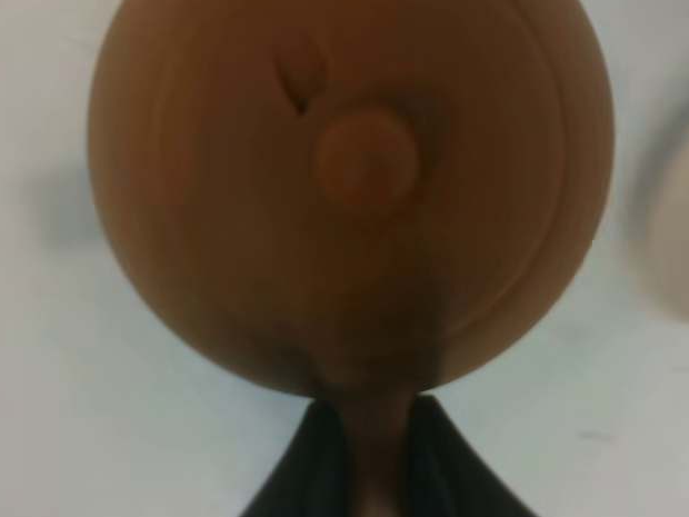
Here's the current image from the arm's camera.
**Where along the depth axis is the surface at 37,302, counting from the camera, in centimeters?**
Around 20.1 centimeters

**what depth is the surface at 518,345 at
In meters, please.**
Around 0.289 meters

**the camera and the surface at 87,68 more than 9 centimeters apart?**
Yes

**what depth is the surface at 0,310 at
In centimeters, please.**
Around 19.7 centimeters

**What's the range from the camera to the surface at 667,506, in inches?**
Around 15.3 inches

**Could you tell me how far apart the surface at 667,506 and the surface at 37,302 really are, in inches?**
Around 14.0 inches

